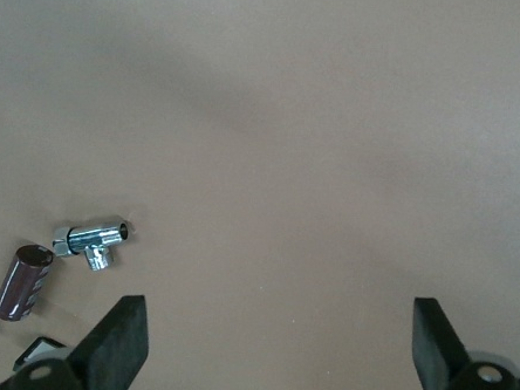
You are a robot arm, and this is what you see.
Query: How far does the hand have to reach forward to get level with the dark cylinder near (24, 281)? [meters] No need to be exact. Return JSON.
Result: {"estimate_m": 0.21}
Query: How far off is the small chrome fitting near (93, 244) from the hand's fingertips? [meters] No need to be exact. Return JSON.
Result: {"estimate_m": 0.27}
